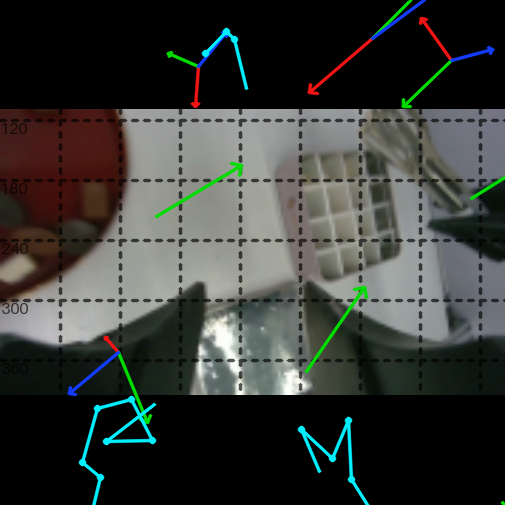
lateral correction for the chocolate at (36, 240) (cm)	left by 20.5
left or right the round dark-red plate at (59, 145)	left
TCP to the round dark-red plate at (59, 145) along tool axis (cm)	17.5
